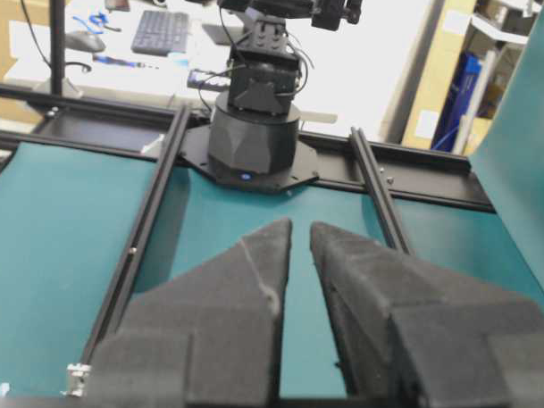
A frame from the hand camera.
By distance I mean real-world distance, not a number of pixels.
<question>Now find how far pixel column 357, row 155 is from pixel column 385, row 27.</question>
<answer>140 cm</answer>
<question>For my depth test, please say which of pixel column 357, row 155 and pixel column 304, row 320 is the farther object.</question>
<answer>pixel column 357, row 155</answer>
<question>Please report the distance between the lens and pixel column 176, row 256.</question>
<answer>64 cm</answer>
